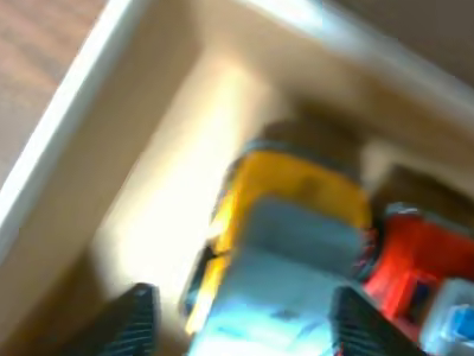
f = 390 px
Question: How far apart are the jaw tips and the red toy car at (436, 272), in centimeters?
Answer: 8.6 centimeters

